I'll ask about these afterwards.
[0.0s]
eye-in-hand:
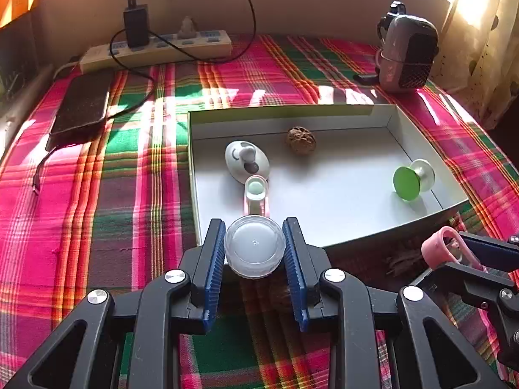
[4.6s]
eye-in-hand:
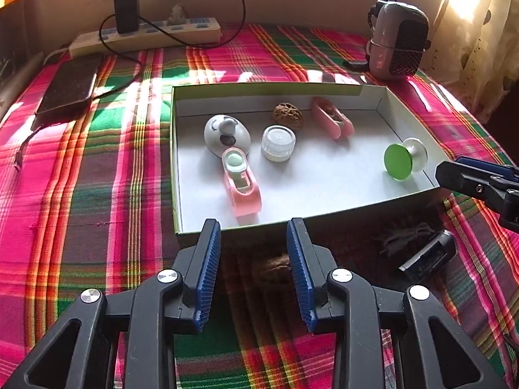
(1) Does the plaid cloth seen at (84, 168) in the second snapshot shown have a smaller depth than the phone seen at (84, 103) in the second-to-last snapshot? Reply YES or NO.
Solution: YES
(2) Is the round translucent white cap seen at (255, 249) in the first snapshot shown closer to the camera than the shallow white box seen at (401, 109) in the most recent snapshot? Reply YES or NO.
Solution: YES
